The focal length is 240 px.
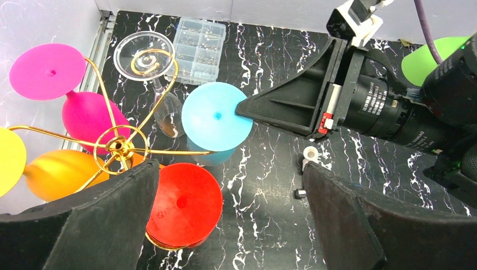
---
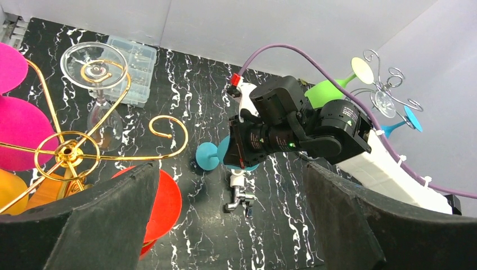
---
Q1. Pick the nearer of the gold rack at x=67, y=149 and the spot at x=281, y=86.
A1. the gold rack at x=67, y=149

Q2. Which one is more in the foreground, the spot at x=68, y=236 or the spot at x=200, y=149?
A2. the spot at x=68, y=236

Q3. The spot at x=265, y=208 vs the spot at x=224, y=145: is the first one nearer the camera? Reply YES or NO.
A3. NO

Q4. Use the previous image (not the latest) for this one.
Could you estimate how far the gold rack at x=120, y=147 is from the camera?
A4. roughly 26.1 cm

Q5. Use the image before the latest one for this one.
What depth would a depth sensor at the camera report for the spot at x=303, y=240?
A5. roughly 55.7 cm

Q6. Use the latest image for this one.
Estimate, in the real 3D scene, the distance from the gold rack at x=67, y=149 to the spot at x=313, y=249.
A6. roughly 67.2 cm

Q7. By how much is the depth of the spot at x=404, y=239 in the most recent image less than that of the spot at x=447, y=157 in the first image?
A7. 16.6 cm

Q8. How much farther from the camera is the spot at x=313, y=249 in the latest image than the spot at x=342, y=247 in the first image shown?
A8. 59.6 cm

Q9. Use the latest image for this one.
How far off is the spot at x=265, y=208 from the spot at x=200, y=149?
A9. roughly 25.2 cm

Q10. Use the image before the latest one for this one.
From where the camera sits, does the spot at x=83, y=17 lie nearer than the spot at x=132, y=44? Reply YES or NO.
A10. NO

